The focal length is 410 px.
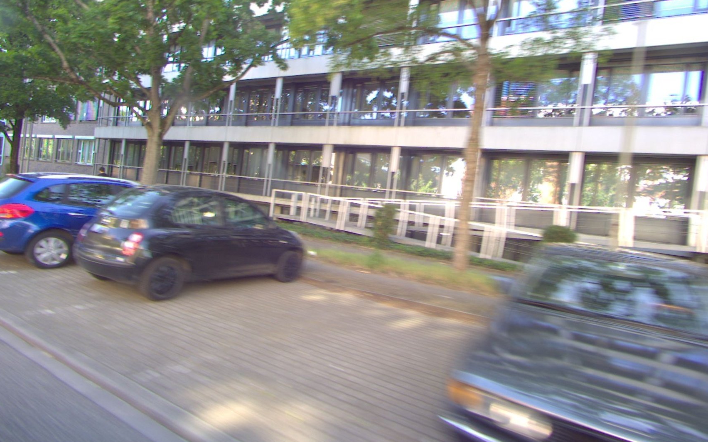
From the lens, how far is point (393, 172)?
1883cm

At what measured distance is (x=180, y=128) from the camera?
2725 cm

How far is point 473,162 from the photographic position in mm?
8788

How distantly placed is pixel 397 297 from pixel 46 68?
580 inches

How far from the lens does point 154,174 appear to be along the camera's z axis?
1520 centimetres

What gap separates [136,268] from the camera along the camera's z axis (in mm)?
5197

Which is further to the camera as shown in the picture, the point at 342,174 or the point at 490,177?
the point at 342,174

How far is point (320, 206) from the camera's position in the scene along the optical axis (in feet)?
68.2

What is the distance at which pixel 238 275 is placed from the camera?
662cm

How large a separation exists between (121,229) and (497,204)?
1207cm

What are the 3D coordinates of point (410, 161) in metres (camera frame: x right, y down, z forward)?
(2.72, -2.77, 19.72)

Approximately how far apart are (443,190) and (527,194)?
12.1 ft

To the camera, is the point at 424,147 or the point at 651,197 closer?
the point at 651,197

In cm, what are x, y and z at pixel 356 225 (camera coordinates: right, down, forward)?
(11, 21, 1755)

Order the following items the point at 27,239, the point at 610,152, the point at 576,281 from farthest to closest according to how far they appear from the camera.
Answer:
the point at 610,152, the point at 27,239, the point at 576,281

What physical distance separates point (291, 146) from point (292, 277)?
56.2ft

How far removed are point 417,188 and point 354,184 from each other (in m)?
3.56

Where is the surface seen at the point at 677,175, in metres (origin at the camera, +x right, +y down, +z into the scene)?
(11.43, -1.55, 14.20)

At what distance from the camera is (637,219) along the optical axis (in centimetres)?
1477

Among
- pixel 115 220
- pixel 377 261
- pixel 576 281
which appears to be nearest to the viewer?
pixel 576 281

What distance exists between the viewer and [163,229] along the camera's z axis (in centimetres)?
550

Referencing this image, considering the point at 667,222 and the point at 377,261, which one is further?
the point at 667,222

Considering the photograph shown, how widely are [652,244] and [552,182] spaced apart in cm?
421
